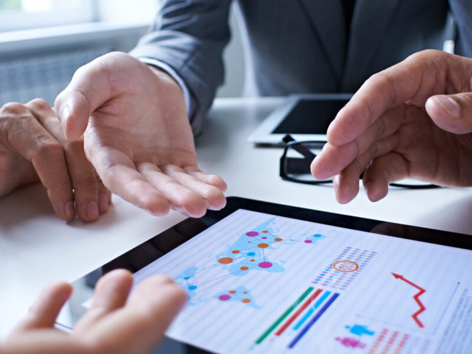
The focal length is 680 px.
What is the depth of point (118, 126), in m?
0.58
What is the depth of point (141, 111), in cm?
60.8
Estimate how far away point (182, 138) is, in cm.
62.1
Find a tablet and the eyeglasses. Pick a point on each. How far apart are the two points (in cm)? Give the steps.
Tablet: at (301, 118), depth: about 77.0 cm
Eyeglasses: at (304, 159), depth: about 63.7 cm
Gap across the image: about 5.0 cm
Depth gap = 77.0 - 63.7 = 13.3 cm
Distance = sqrt(gap across the image^2 + depth gap^2) = sqrt(5.0^2 + 13.3^2) = 14.2 cm
